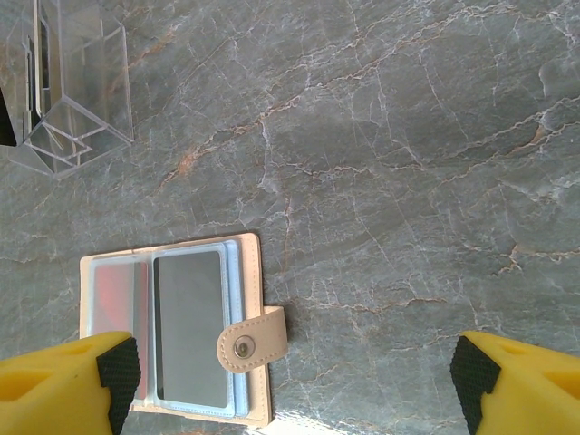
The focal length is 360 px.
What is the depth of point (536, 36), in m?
0.15
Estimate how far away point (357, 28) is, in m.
0.19
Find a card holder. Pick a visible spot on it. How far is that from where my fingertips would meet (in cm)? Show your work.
Where the fingertips would meet: at (295, 347), depth ~ 9.3 cm
Card holder: at (123, 307), depth ~ 23.3 cm
Ahead = object depth - fingertip depth = 23.3 - 9.3 = 14.0 cm
Right of the fingertips ~ -11.3 cm
Down from the fingertips ~ 2.6 cm
Total distance = sqrt(ahead**2 + right**2 + down**2) = sqrt(14.0**2 + (-11.3)**2 + 2.6**2) = 18.2 cm
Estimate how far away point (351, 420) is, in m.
0.17
